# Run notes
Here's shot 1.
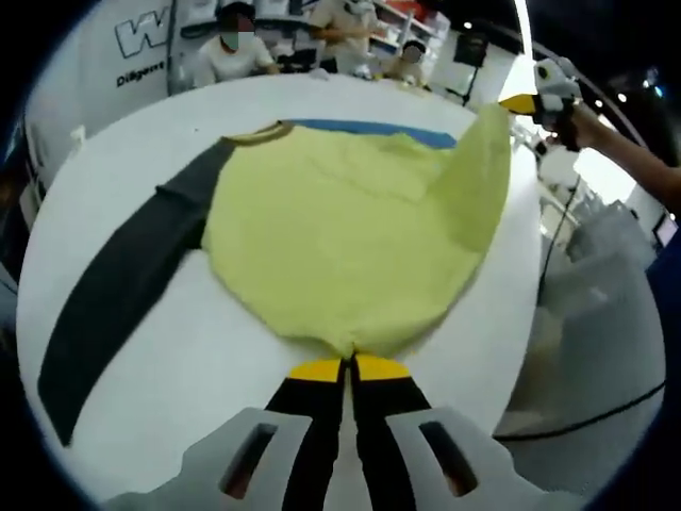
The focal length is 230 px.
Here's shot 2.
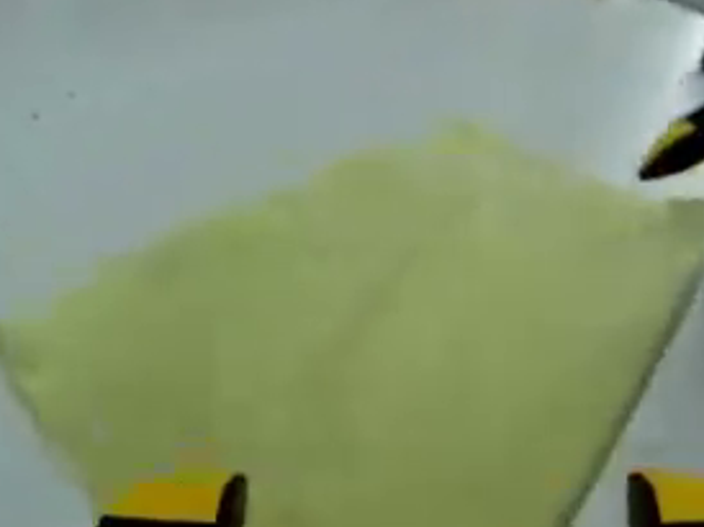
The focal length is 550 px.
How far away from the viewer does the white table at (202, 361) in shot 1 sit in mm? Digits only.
118
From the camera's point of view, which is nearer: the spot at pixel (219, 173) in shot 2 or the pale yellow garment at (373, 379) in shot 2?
pale yellow garment at (373, 379) in shot 2
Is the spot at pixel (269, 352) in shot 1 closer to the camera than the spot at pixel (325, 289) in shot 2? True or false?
True.
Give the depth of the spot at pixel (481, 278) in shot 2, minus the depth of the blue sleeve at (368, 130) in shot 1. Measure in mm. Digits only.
-115
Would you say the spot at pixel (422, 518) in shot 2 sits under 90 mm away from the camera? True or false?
False.
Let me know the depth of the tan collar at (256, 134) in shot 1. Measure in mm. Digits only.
305
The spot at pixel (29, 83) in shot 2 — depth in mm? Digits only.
420
